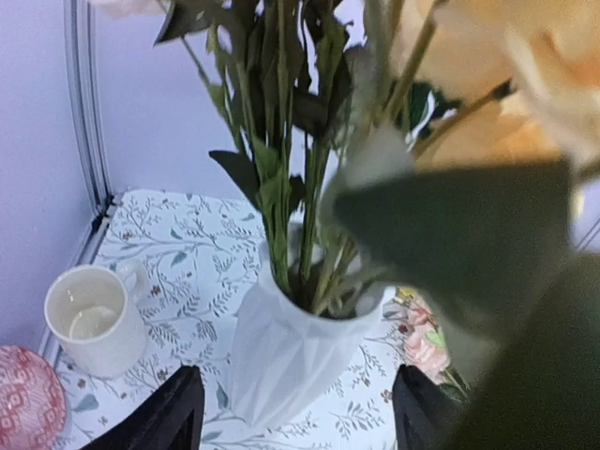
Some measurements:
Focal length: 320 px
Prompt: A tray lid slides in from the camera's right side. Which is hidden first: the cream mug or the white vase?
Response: The white vase.

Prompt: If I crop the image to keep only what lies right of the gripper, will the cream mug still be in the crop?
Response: No.

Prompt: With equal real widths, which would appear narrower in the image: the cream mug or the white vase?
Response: The cream mug.

